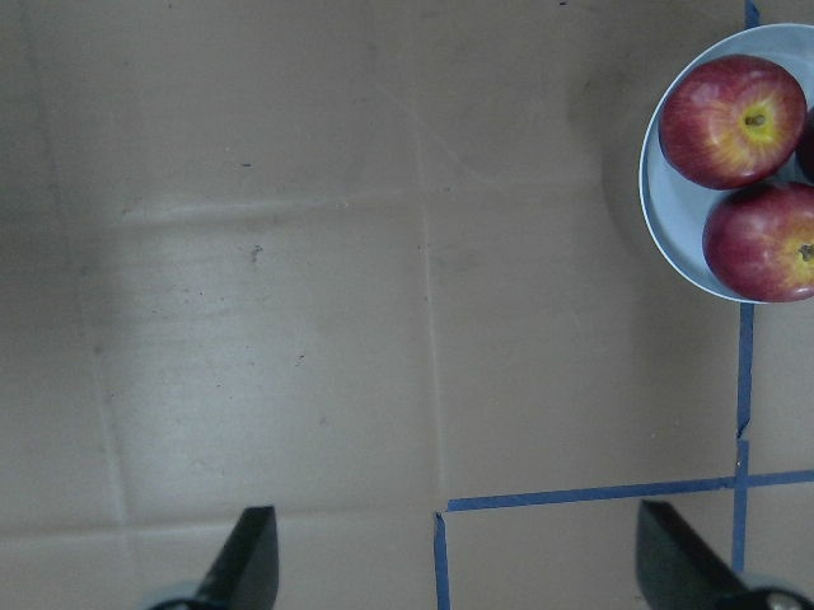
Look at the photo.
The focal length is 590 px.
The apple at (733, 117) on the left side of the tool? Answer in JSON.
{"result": false}

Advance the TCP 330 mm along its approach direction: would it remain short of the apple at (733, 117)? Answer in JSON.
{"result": false}

